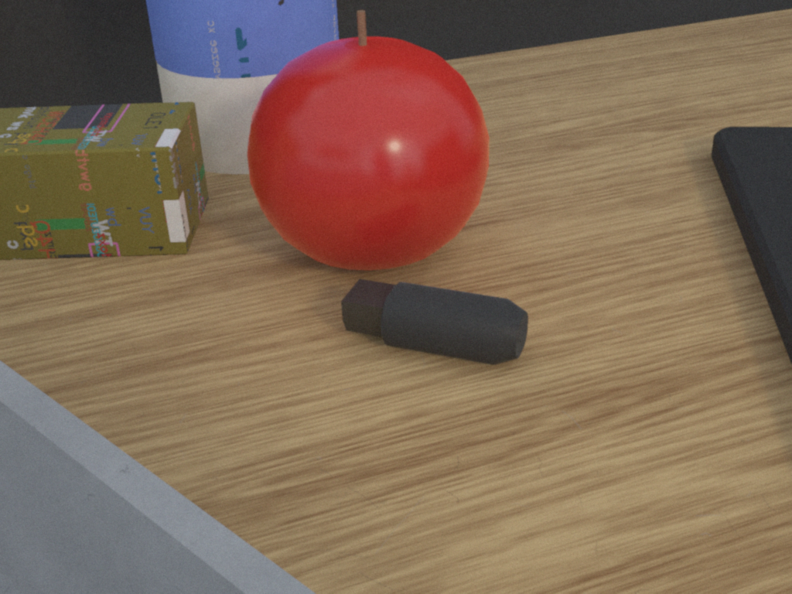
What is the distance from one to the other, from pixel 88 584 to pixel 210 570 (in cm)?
5.2

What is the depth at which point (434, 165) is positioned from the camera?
0.289 m

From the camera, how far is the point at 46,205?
1.092 ft

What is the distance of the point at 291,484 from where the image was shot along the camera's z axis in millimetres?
239

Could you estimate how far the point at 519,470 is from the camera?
0.788 feet

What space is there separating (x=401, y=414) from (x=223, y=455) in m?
0.047

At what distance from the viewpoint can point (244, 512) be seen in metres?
0.231

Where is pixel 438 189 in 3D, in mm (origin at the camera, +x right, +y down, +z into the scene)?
(12, -32, 293)

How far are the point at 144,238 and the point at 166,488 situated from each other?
0.207 meters

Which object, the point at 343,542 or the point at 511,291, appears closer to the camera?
the point at 343,542

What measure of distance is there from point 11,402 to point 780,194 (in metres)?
0.268

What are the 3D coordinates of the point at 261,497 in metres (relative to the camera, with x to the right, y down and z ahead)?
(-0.032, 0.048, 0.235)

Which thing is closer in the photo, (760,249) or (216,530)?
(216,530)

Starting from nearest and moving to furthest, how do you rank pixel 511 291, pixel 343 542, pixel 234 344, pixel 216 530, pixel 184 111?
pixel 216 530 < pixel 343 542 < pixel 234 344 < pixel 511 291 < pixel 184 111

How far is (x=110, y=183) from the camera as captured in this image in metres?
0.329

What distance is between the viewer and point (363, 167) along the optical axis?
28.4 cm

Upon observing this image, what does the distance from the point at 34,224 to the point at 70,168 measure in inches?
1.03

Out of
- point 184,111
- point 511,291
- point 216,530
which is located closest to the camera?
point 216,530

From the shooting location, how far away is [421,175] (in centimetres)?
28.8

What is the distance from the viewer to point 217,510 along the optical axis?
0.761 ft

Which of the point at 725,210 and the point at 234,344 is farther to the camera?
the point at 725,210

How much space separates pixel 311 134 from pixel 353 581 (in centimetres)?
13.2

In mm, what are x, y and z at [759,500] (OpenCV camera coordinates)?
(84, 47, 228)
